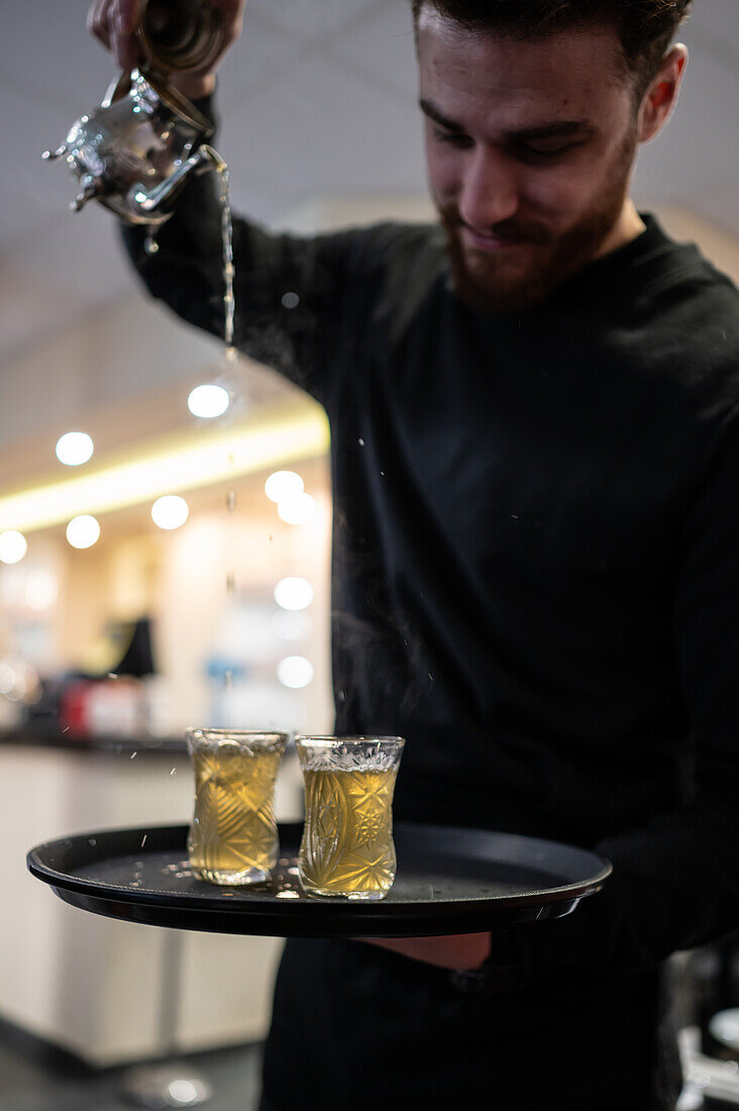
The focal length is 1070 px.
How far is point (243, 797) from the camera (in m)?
0.91
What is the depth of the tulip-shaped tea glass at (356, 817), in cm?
85.4
